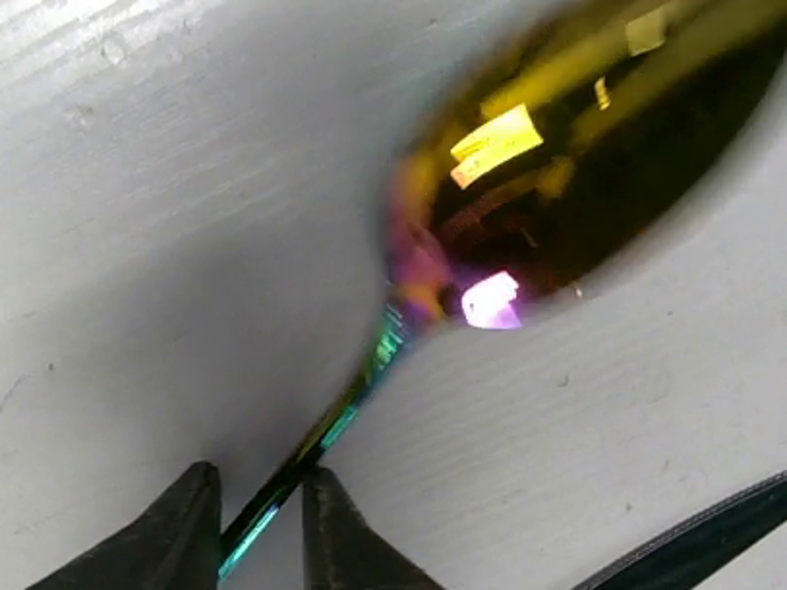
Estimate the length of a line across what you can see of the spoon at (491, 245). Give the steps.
Real size ~ 3.2 cm
Edge pixels: (402, 157), (546, 300)
Apparent size = sqrt((546 - 402)**2 + (300 - 157)**2) = 203 px
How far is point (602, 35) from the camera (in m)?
0.100
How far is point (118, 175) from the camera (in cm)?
12.1
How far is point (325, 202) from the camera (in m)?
0.124
